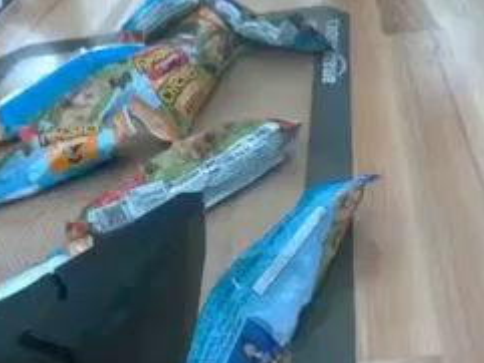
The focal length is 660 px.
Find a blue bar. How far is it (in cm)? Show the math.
Location: (264, 273)
Endpoints: (219, 276), (300, 319)
Size in pixels = √((300 − 219)² + (319 − 276)²) = 92 px
True size ≈ 3.6 cm
Depth = focal length × true size ÷ size in pixels = 660 × 3.6 ÷ 92 = 25.8 cm
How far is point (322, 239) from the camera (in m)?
0.27
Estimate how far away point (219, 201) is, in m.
0.34
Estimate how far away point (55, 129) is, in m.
0.38
